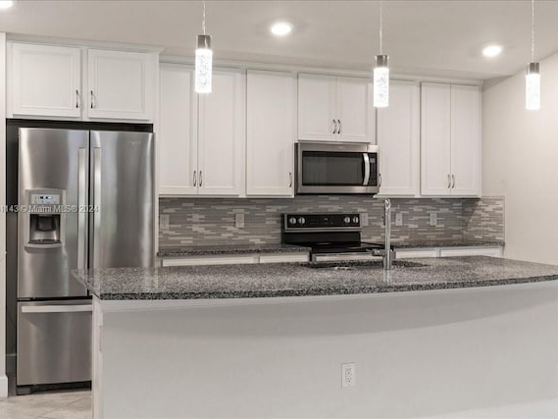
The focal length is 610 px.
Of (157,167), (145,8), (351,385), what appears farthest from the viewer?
(157,167)

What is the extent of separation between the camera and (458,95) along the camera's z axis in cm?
555

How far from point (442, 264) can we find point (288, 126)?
210 centimetres

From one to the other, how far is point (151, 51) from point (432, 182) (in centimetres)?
270

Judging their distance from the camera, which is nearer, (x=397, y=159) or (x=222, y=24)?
(x=222, y=24)

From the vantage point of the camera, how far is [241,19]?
400 centimetres

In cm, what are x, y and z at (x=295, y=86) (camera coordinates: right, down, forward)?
(14, -102, 504)

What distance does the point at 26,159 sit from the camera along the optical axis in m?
4.01

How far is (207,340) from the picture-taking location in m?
2.73

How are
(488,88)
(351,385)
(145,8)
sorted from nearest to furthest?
(351,385)
(145,8)
(488,88)

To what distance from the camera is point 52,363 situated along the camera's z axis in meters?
4.08

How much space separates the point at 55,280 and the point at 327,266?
190 centimetres

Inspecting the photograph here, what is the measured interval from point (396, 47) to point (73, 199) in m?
2.62

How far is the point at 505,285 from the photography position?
9.54ft

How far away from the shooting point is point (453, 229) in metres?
5.91

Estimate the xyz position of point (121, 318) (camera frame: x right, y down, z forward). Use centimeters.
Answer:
(-67, 46, 258)

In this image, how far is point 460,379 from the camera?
10.4 feet

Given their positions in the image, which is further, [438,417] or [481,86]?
[481,86]

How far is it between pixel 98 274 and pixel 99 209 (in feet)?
4.32

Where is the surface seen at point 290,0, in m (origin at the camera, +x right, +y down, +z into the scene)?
(0.07, -1.31, 3.79)

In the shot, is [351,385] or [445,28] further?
[445,28]

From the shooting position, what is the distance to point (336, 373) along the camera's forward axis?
2940mm

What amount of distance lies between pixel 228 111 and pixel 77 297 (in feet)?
6.02
